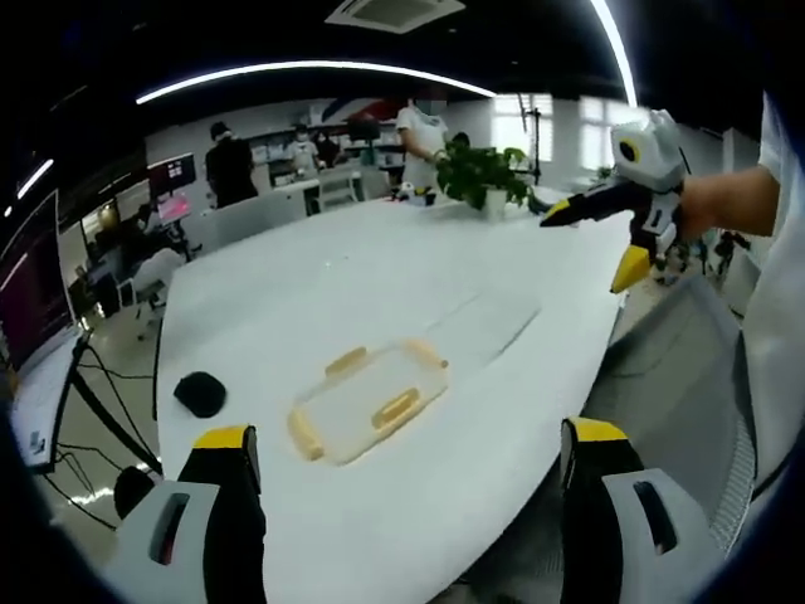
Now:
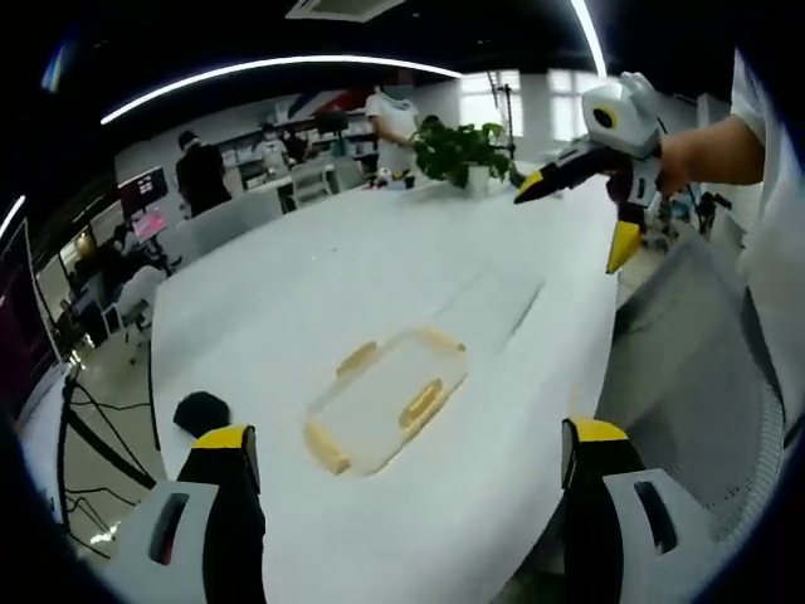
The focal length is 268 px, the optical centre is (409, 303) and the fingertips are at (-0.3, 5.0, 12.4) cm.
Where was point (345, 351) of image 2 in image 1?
[338, 353]
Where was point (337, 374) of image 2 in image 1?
[326, 372]
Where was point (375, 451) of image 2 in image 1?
[347, 445]
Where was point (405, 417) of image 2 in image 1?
[378, 419]
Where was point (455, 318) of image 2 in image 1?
[447, 334]
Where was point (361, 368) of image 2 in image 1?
[349, 371]
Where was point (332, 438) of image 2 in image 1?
[310, 429]
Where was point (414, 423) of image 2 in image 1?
[386, 425]
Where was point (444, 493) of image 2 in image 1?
[403, 493]
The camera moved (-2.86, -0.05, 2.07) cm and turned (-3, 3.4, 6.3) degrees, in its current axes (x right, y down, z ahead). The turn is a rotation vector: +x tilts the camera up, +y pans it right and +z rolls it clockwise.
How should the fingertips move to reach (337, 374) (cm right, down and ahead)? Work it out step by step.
Match in image 1: (326, 372)
Lens distortion: small
With the camera's turn undone = (326, 372) rotated by (3, -3.4, -6.3) degrees = (317, 368)
Parallax in x = 317 − 337 = -20 px
Pixels from centre = 317 − 409 = -92 px
Depth = (focal length × move right − pixels from centre × move ahead) ÷ parallax = (268 × (-2.86) − (-92) × 2.07) ÷ (-20) = (-766.48 − (-190.44)) ÷ (-20) = -576.04 ÷ (-20) = 28.8 cm
Right of the camera ≈ -8.1 cm
Down from the camera ≈ 8.0 cm
From the fingertips = (right, down, depth) − fingertips = (-8.1, 8.0, 28.8) − (-0.3, 5.0, 12.4) = (-7.8, 3.0, 16.4) cm
Would the fingertips close on that exact spot? no
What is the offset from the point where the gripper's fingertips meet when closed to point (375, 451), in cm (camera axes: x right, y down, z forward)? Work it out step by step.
Match in image 1: (347, 445)
Lens distortion: too large to triangulate
Depth by eye ≈ 22.8 cm
Right of the camera ≈ -3.2 cm
Down from the camera ≈ 14.2 cm
From the fingertips = (right, down, depth) − fingertips = (-3.2, 14.2, 22.8) − (-0.3, 5.0, 12.4) = (-2.9, 9.2, 10.4) cm
Would the fingertips close on that exact spot? no
